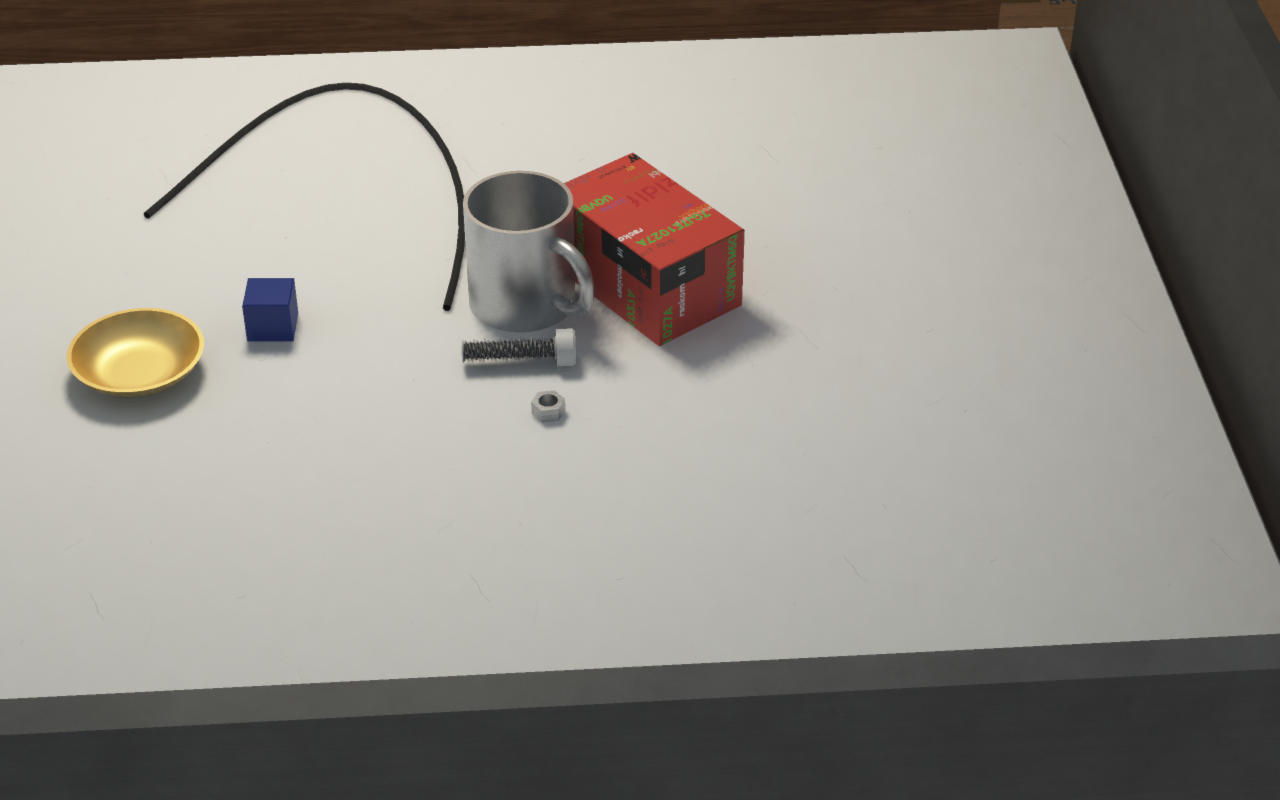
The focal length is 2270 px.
Along the viewing direction, how far away is the mug located at (525, 261)?
Roughly 150 centimeters
Estimate depth: the nut located at (545, 401).
Roughly 148 centimeters
How far away from the viewer does the cube located at (270, 309) sit?
Roughly 151 centimeters
the camera and the surface at (141, 378) less than 360 centimeters apart? Return a boolean.
True
Please tell me the depth of the surface at (619, 182) as seen from the camera.
Roughly 156 centimeters
Calculate the distance from the nut located at (545, 401) to the surface at (24, 689).
Roughly 38 centimeters
Is the distance from the camera to the surface at (684, 273) smaller than the distance from the camera to the surface at (1087, 40)? Return a boolean.
True
